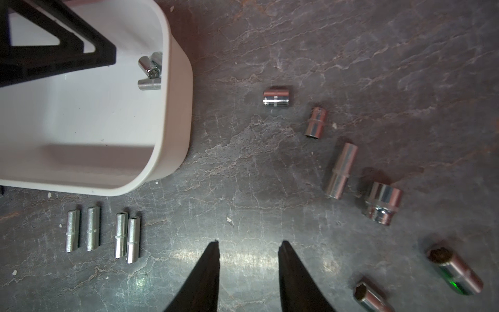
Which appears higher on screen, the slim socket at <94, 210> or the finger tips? The slim socket at <94, 210>
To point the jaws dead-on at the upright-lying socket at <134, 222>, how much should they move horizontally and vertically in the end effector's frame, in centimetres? 13.3 centimetres to the left and 7.2 centimetres down
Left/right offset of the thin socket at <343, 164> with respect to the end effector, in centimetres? 8.6 centimetres to the right
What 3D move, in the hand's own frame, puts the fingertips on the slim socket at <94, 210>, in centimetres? 18.7 centimetres to the left, 6.6 centimetres down and 9.8 centimetres forward
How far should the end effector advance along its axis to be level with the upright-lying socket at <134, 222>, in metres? Approx. 0.086 metres
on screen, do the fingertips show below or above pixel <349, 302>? Above
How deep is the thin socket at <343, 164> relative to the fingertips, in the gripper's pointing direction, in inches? Approx. 2.9 inches
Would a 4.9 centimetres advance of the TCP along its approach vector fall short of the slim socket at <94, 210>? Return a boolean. True
